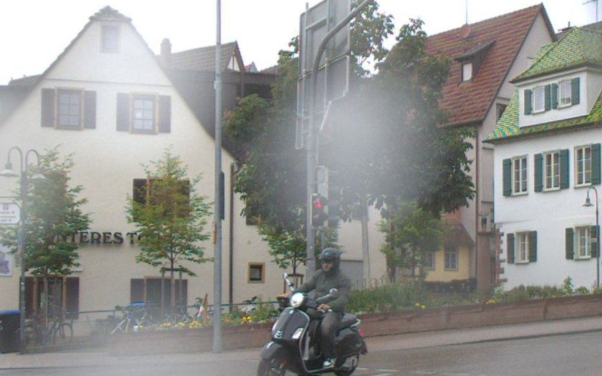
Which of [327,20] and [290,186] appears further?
[290,186]

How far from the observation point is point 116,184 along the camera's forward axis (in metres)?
40.1

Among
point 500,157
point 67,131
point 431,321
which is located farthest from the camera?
point 500,157

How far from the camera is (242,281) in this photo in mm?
40715

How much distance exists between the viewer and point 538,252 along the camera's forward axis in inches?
2020

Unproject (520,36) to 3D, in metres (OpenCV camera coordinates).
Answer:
(12.22, -8.00, 64.21)

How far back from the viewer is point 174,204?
123ft

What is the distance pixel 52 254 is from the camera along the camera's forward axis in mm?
36618

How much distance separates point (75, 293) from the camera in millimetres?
39434

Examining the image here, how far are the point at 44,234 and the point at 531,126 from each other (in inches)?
970

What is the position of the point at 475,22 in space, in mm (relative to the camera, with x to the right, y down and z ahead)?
(10449, -9408, 69044)

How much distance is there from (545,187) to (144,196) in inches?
776

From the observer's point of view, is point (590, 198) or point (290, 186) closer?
point (290, 186)

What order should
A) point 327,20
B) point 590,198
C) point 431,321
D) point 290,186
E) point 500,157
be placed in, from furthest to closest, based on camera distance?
1. point 500,157
2. point 590,198
3. point 290,186
4. point 431,321
5. point 327,20

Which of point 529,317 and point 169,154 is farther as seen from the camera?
point 169,154

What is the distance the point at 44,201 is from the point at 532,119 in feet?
81.5

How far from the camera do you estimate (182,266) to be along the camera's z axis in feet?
132

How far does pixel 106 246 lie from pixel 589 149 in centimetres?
2171

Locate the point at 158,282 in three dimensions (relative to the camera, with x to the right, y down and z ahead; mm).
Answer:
(-5436, 3438, 44347)

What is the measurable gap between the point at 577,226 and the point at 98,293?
21.4 metres

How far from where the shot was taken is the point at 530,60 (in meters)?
64.4

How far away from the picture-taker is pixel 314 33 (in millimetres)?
22607

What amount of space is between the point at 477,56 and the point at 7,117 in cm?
3285
